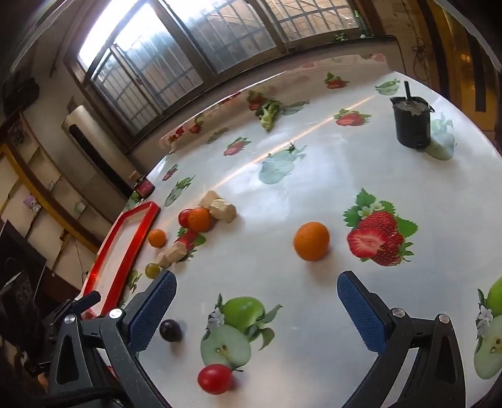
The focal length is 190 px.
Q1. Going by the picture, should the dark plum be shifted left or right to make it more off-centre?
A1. Left.

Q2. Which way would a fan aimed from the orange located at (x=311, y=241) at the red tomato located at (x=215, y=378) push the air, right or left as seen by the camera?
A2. Left.

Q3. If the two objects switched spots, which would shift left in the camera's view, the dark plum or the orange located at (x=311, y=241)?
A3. The orange.

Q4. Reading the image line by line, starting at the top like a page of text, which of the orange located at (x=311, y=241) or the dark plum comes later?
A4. The dark plum.

